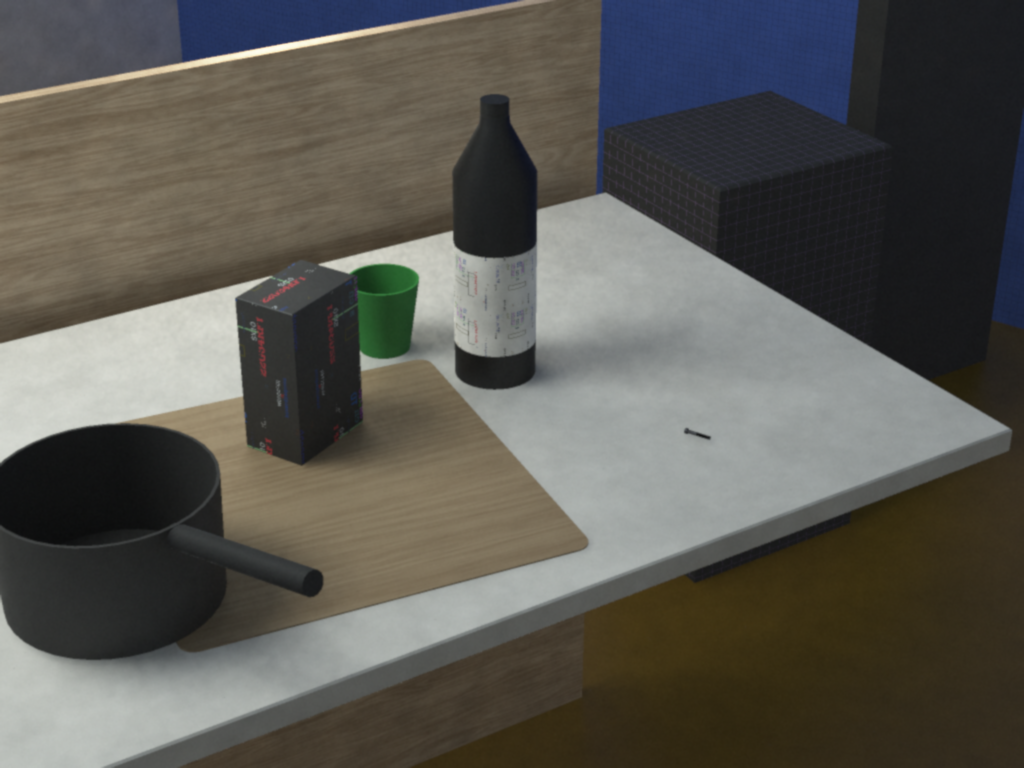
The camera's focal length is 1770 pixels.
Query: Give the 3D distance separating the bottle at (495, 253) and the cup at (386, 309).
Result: 0.16 metres
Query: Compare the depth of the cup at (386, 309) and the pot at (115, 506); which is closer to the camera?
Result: The pot
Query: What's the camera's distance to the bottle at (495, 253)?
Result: 1.82 metres
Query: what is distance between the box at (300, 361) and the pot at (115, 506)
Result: 0.22 metres
